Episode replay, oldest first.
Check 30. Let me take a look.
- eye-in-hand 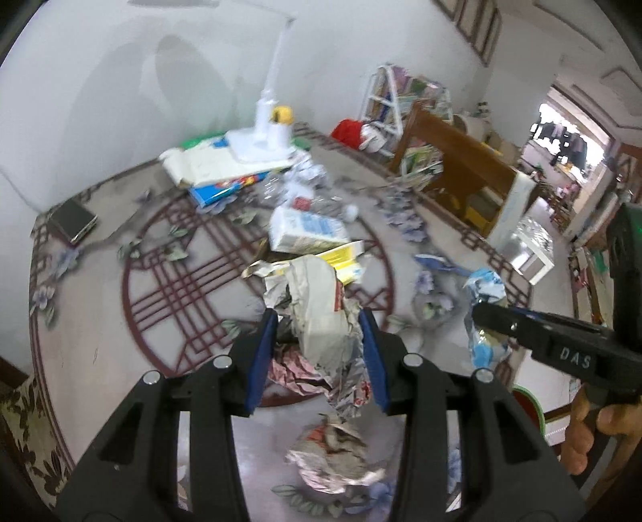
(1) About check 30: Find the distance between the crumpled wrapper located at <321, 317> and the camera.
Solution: approx. 0.102 m
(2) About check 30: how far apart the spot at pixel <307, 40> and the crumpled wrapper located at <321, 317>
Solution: approx. 0.841 m
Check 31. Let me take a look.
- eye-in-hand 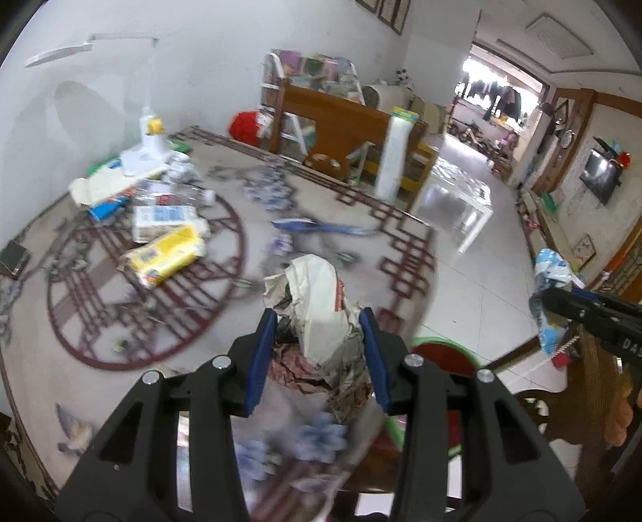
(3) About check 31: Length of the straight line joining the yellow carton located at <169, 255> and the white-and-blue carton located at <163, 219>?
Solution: approx. 0.064 m
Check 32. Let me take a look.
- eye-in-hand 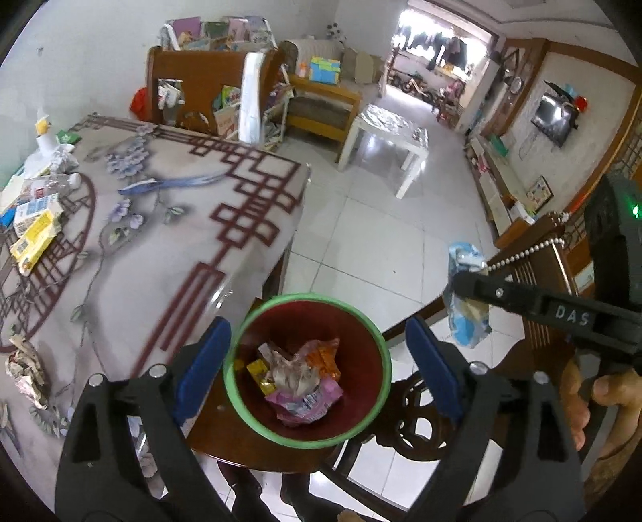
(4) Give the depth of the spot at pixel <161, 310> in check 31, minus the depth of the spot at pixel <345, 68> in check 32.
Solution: -2.064 m
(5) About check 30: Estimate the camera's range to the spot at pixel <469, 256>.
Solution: approx. 0.462 m
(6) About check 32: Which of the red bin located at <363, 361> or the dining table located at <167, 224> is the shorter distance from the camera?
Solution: the dining table
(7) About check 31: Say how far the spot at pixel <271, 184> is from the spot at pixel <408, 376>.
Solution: approx. 0.529 m
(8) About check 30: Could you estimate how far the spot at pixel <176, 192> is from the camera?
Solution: approx. 0.431 m
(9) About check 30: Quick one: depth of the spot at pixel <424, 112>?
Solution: approx. 0.544 m
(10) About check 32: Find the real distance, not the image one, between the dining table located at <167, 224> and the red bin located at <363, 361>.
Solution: approx. 0.393 m
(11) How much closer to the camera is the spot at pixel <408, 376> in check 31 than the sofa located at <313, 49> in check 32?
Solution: 1.492 m
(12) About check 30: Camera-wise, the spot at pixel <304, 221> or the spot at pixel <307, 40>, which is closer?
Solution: the spot at pixel <304, 221>
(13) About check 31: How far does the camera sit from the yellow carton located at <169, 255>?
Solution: approx. 0.325 m
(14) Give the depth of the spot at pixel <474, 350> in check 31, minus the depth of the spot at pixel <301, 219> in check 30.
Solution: 0.800 m
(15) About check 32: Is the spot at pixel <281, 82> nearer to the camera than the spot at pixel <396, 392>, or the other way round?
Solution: the spot at pixel <396, 392>
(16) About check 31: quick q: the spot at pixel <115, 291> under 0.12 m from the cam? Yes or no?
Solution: no
